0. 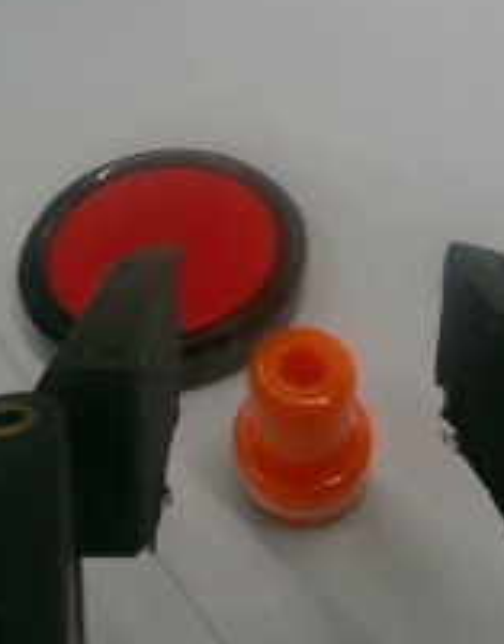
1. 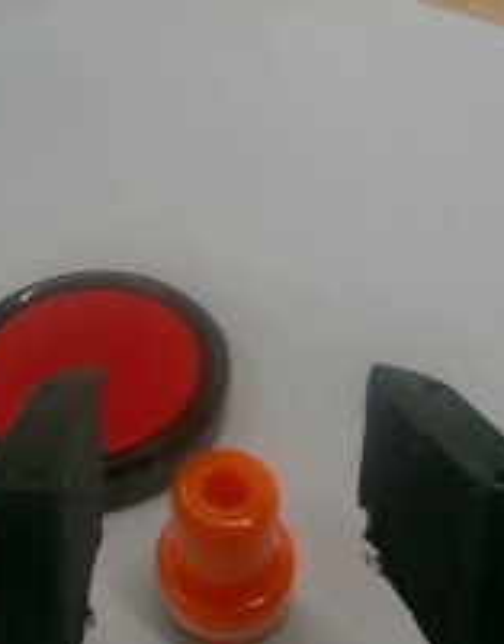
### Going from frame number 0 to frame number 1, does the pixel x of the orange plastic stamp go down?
yes

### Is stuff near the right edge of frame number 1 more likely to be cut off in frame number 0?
yes

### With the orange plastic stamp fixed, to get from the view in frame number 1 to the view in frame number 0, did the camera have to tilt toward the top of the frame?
no

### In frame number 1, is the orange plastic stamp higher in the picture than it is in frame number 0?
no

